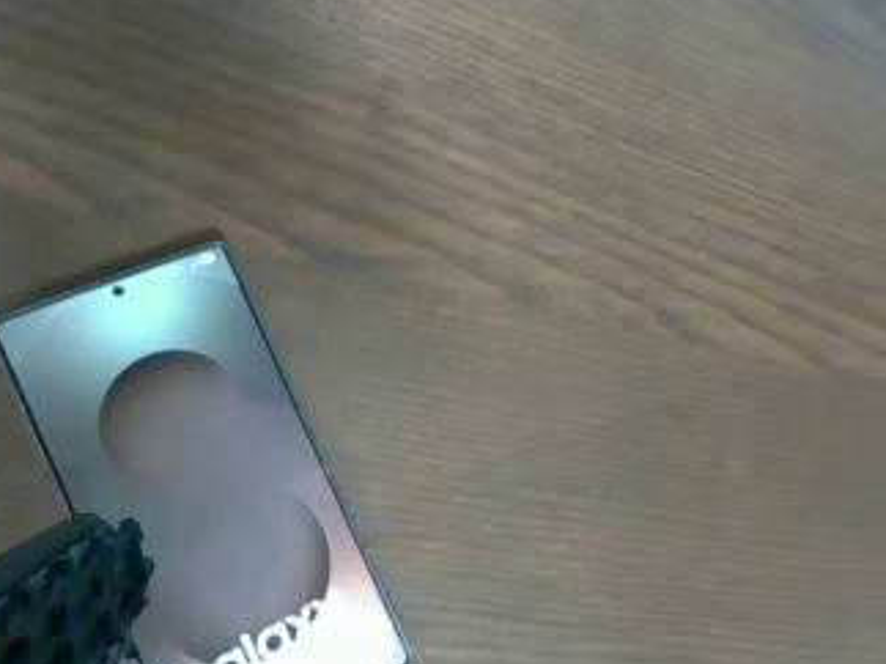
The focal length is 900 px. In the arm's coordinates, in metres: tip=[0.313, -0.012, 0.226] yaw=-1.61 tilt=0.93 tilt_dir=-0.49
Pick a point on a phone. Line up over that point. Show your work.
Phone: pixel (154, 390)
Going straight down, the gripper lands at: (170, 567)
Gap right in the image: about -0.013 m
Gap up in the image: about 0.055 m
Image right, in the arm's axes = (cos(yaw), sin(yaw)) = (cos(-1.61), sin(-1.61)) = (-0.039, -0.999)
Image up, in the arm's axes = (-sin(yaw), cos(yaw)) = (0.999, -0.039)
Move = gap right * image right + gap up * image up = -0.013 * (-0.039, -0.999) + 0.055 * (0.999, -0.039) = (0.055, 0.011) m
New position = tip + move = (0.313, -0.012) + (0.055, 0.011) = (0.368, -0.001) m
Length of the move = sqrt(0.055^2 + 0.011^2) = 0.056 m
Already lined up (within 0.02 m)? 0.056 >= 0.02, so no
